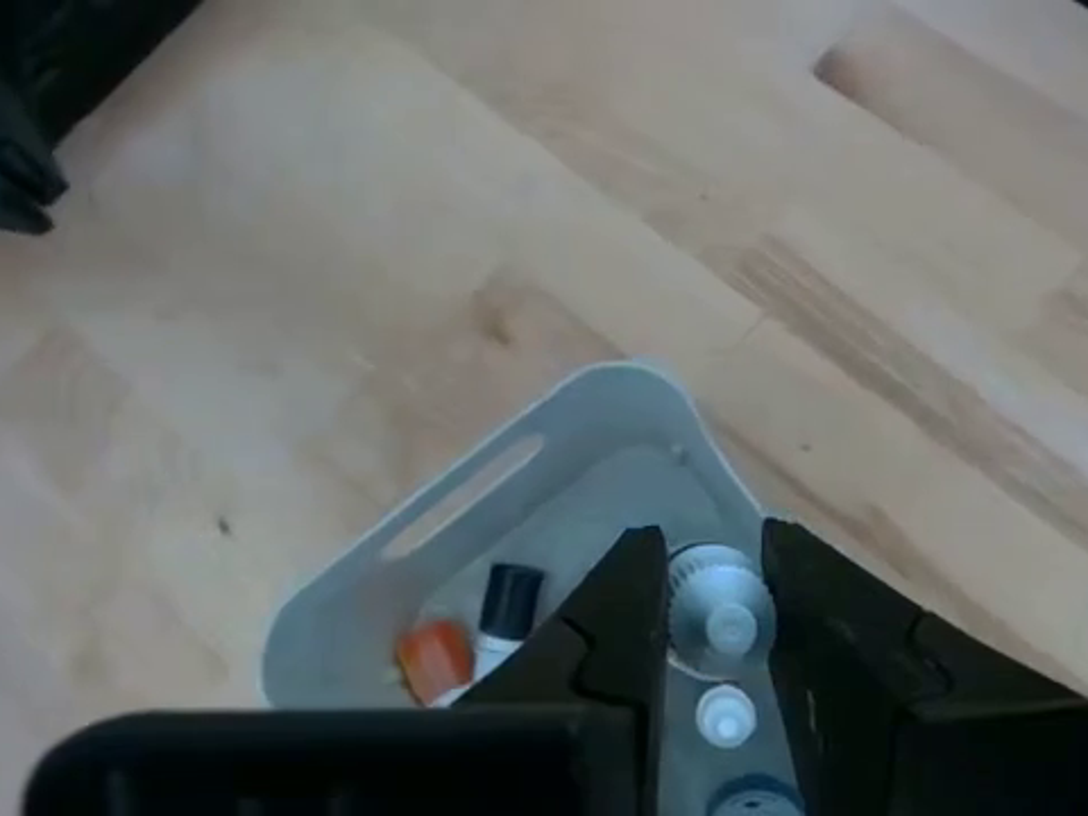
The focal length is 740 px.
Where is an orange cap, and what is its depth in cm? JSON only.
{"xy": [429, 658], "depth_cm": 24.5}
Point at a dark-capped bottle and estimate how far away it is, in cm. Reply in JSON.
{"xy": [506, 601], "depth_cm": 24.7}
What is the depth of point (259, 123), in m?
0.324
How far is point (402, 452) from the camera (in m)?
0.285
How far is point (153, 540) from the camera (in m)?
0.287
